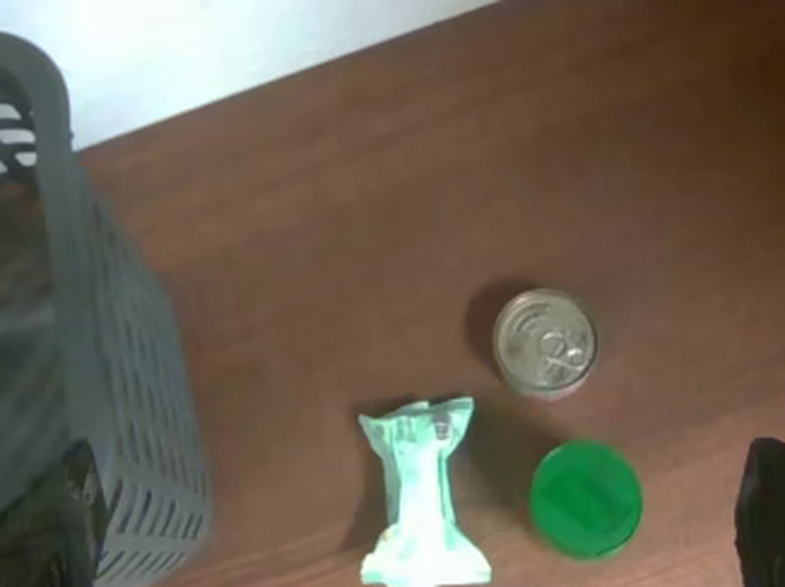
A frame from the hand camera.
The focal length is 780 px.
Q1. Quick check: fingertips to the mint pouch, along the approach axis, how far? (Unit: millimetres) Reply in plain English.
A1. About 284 millimetres, forward only.

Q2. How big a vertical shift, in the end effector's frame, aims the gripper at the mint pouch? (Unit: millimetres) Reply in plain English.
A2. Looks like 347 millimetres down.

